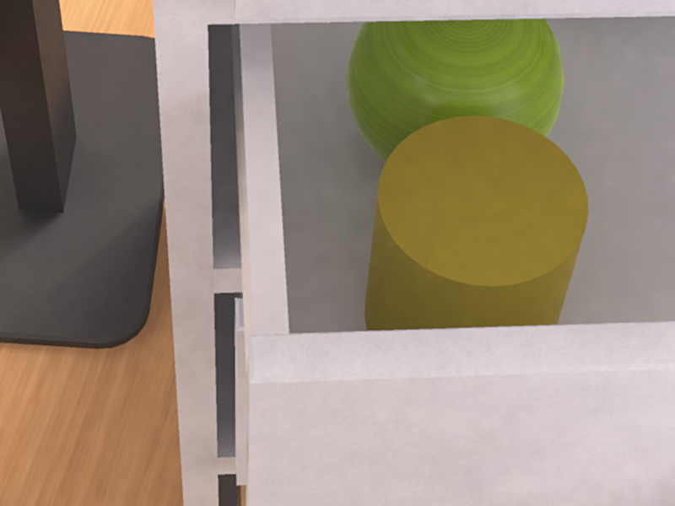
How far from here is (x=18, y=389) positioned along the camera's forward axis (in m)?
0.89

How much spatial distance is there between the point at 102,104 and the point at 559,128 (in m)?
0.51

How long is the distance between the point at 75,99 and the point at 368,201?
1.694ft

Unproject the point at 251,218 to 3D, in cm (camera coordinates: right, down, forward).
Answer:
(-2.1, -0.8, 40.1)

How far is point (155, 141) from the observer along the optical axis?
977 millimetres

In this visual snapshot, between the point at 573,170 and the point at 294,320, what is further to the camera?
the point at 294,320

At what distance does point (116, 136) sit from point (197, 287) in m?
0.49

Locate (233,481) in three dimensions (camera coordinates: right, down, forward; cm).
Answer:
(-4.5, 9.8, 72.0)

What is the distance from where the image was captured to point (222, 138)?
1.715 ft

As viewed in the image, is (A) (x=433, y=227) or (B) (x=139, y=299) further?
(B) (x=139, y=299)

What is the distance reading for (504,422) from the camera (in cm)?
37.7

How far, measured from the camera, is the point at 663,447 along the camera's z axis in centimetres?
39.2

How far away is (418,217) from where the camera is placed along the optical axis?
0.43m

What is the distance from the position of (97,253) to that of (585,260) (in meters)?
0.48

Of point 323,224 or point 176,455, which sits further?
point 176,455

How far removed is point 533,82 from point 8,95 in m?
0.45

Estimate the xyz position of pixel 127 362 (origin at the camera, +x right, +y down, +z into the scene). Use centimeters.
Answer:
(-11.3, 5.9, 90.4)

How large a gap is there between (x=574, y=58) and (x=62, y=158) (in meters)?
0.45

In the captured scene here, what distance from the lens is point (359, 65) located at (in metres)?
0.48

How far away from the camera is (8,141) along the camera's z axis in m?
0.89

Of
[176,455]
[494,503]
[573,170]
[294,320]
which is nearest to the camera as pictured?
[494,503]

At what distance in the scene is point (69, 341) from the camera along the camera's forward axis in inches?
35.45

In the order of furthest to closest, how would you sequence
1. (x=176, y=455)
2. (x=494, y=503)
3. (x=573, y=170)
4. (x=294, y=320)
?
(x=176, y=455), (x=294, y=320), (x=573, y=170), (x=494, y=503)
